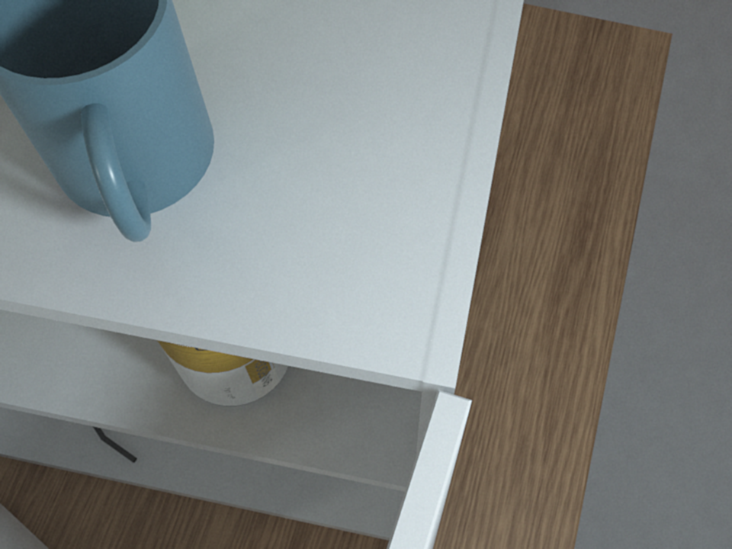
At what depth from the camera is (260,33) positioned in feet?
1.396

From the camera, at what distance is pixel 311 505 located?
706 millimetres

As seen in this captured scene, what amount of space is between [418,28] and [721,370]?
46.33 inches

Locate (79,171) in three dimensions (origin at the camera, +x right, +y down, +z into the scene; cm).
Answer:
(-11.7, -4.2, 34.9)

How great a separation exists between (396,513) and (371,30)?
421mm

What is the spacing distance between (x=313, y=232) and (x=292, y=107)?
0.226 feet

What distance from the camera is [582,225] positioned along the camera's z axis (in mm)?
831

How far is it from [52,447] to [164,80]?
50.2 cm

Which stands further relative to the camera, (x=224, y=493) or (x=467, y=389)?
(x=467, y=389)

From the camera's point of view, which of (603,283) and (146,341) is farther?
(603,283)

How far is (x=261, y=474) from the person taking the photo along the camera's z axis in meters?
0.719

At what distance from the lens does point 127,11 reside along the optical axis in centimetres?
36.5

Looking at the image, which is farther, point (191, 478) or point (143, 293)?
point (191, 478)

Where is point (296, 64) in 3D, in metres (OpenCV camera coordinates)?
(-0.034, -0.102, 0.416)

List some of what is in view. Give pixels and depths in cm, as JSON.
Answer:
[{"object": "mug", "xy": [111, 95], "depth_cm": 31.1}]

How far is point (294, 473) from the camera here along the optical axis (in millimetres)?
718

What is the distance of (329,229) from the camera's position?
37.5cm

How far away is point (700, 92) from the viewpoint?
1672 millimetres
